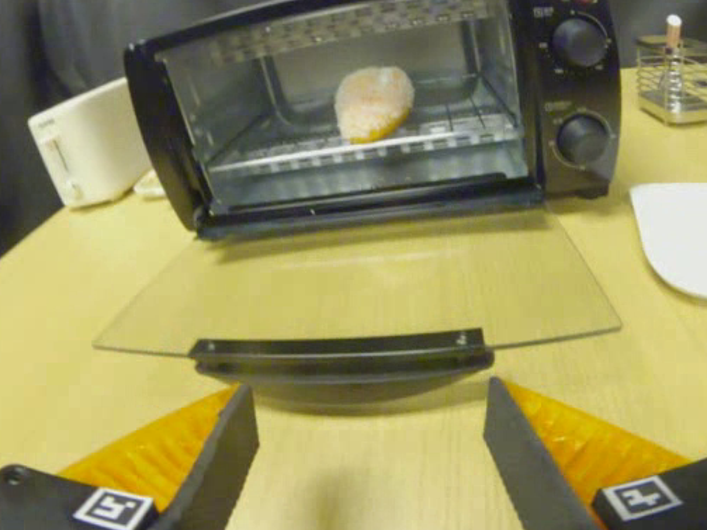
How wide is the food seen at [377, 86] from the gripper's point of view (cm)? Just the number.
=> 5.7
